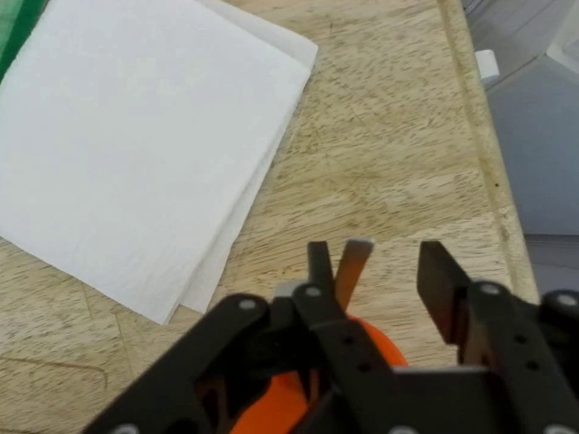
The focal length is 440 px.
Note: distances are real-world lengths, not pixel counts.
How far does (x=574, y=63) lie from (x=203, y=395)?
367mm

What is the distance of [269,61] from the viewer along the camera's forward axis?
0.246 m

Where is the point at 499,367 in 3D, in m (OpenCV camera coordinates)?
(0.042, 0.030, 0.088)

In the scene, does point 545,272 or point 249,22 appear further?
point 545,272

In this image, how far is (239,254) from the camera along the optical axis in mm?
250

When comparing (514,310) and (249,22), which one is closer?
(514,310)

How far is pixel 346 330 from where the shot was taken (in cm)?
10.0

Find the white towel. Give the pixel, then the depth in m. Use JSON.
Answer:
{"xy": [134, 151], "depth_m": 0.244}

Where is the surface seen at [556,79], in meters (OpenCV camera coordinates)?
(0.213, -0.110, 0.353)

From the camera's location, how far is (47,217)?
24.2cm

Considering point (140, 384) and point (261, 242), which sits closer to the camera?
point (140, 384)

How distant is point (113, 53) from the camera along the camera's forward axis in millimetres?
245

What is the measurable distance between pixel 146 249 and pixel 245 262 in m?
0.054

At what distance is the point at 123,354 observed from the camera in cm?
24.8

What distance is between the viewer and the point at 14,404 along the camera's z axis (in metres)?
0.246

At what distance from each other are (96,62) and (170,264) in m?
0.118

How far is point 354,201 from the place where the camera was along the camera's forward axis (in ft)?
0.826

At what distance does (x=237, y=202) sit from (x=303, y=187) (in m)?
0.038
